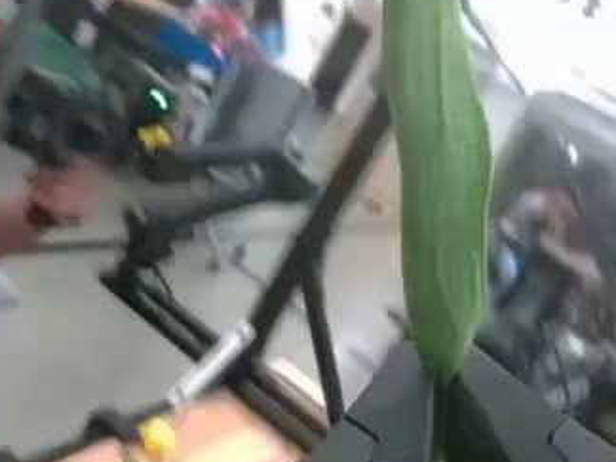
Question: How far does the camera sit from the stem near (440, 162)? Measure in m.
Answer: Approximately 0.1 m.

Question: Distance from camera to the point at (597, 8) minus distance to the point at (126, 345): what is it? Measure in m.
Answer: That's about 1.3 m.

Question: Estimate the camera's range to the point at (459, 316). Measure in m.
Answer: Depth: 0.1 m.

Question: Estimate how far from the lens the point at (257, 362) is. Measure in m.
Answer: It's roughly 0.9 m from the lens.

Question: What's the distance to the point at (419, 223) from the camera position? Measure in m.
Answer: It's roughly 0.1 m from the lens.

Question: What depth does the camera see the point at (270, 259) at? Measure in m.
Answer: Roughly 3.8 m from the viewpoint.

Question: Tell me how far it is between the point at (597, 8) and the stem near (440, 162). Measure in m.
Answer: ~4.2 m

